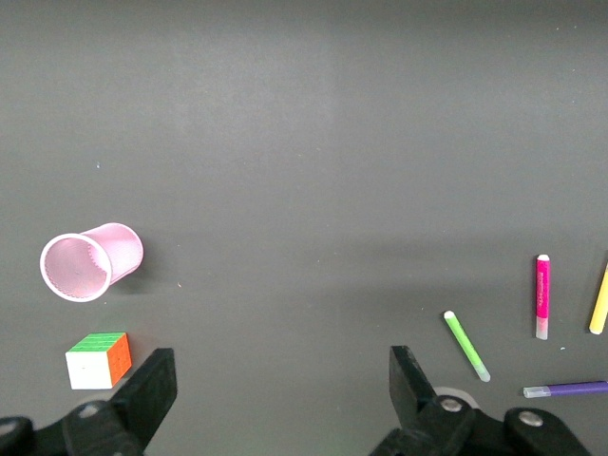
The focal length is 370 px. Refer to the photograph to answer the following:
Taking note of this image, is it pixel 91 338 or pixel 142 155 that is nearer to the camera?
pixel 142 155

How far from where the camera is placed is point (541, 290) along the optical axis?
54.0cm

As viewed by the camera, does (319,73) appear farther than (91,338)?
No

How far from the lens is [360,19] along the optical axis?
0.478m

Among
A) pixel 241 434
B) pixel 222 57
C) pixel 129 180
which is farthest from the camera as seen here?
pixel 241 434

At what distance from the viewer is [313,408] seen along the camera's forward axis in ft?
1.977

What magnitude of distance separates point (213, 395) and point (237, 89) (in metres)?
0.478

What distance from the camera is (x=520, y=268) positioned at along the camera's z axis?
0.544 m

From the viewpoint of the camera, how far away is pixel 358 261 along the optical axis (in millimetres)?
547

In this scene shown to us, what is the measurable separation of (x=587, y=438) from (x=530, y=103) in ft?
1.790

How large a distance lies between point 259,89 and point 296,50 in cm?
7.1

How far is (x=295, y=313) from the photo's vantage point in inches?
22.36

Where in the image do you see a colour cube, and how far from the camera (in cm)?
(98, 360), 52.5 cm

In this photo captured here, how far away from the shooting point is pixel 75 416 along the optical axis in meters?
0.103

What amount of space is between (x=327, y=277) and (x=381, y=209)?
0.129 meters

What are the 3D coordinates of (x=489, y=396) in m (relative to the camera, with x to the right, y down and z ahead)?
(0.295, 0.266, 0.589)

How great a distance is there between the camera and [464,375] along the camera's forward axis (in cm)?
58.3

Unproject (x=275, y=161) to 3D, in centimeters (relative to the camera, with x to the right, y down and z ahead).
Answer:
(-4.4, -10.0, 51.9)

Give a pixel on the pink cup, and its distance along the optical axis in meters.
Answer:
(90,263), 0.535 meters
